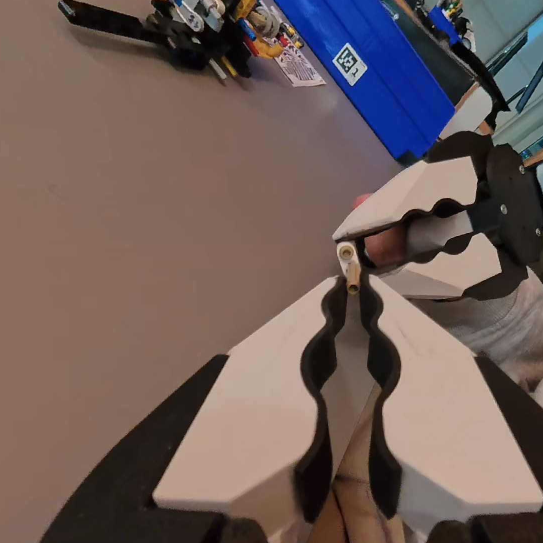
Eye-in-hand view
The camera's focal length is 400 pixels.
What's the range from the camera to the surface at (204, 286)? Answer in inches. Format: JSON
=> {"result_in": 8.0}
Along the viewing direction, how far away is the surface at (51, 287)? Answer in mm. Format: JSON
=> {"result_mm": 159}
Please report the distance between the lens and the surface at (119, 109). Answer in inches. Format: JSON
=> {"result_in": 9.5}
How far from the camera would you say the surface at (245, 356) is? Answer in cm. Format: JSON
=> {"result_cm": 9.6}
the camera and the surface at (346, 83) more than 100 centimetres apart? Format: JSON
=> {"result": false}
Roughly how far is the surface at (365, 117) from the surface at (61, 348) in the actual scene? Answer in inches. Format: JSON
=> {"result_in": 20.9}
